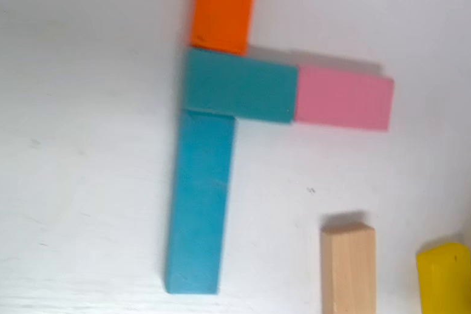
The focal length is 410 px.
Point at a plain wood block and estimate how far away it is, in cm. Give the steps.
Location: (347, 243)
Opposite edges: (323, 304), (375, 303)
Span in the image = √((375 − 323)² + (304 − 303)²) = 52 px
True span ≈ 3.2 cm
Distance from the camera = focal length × true span ÷ span in the image = 410 × 3.2 ÷ 52 = 25.2 cm
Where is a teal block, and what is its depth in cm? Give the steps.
Location: (238, 87)
Opposite edges: (186, 78), (296, 96)
Span in the image = √((296 − 186)² + (96 − 78)²) = 111 px
True span ≈ 5.9 cm
Distance from the camera = focal length × true span ÷ span in the image = 410 × 5.9 ÷ 111 = 21.8 cm
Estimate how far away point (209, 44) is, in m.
0.205
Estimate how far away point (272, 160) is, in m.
0.233
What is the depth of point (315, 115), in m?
0.222
